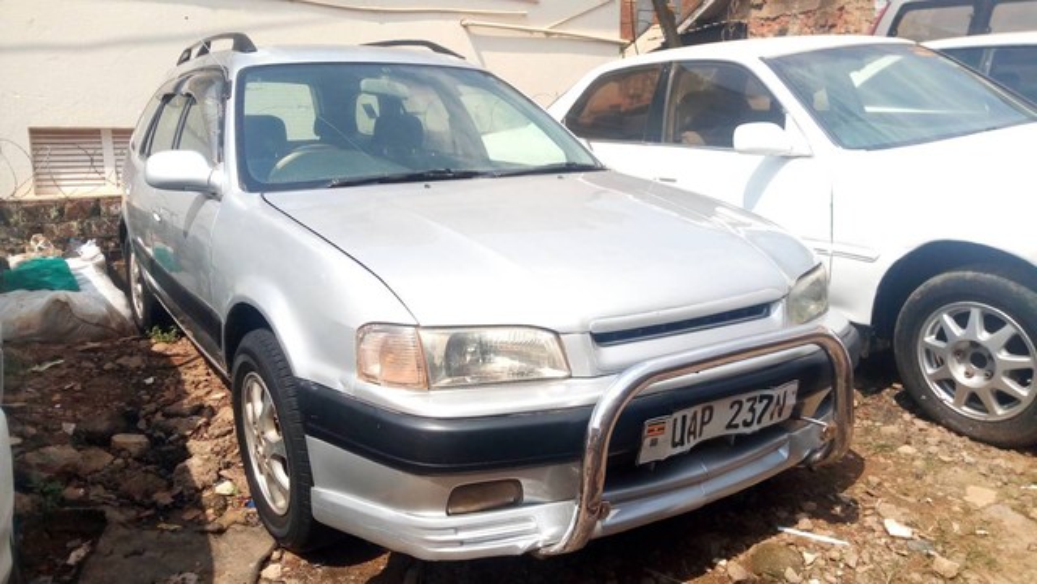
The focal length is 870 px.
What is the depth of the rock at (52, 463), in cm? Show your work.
Edges: (18, 465), (81, 454)
Physical size ≈ 25.2 cm
Apparent size = √((81 − 18)² + (465 − 454)²) = 64 px
Depth = focal length × physical size / apparent size = 870 × 25.2 / 64 = 342.6 cm
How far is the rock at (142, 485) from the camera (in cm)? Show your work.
Edges: (119, 484), (165, 489)
Physical size ≈ 17.7 cm
Apparent size = √((165 − 119)² + (489 − 484)²) = 46 px
Depth = focal length × physical size / apparent size = 870 × 17.7 / 46 = 334.8 cm
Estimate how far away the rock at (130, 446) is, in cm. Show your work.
Edges: (110, 444), (149, 445)
Physical size ≈ 16.4 cm
Apparent size = √((149 − 110)² + (445 − 444)²) = 39 px
Depth = focal length × physical size / apparent size = 870 × 16.4 / 39 = 365.8 cm
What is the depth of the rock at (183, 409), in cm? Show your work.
Edges: (162, 409), (204, 408)
Physical size ≈ 19.1 cm
Apparent size = √((204 − 162)² + (409 − 408)²) = 42 px
Depth = focal length × physical size / apparent size = 870 × 19.1 / 42 = 395.6 cm
